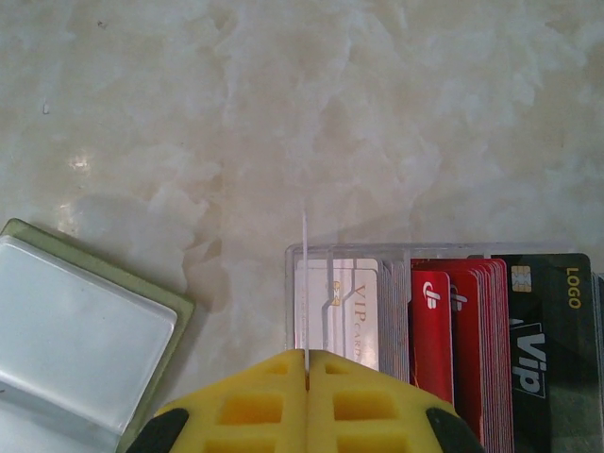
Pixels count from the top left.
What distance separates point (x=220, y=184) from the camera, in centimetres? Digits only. 20.6
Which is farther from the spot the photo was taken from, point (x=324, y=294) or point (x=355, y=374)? point (x=324, y=294)
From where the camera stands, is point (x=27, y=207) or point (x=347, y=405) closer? point (x=347, y=405)
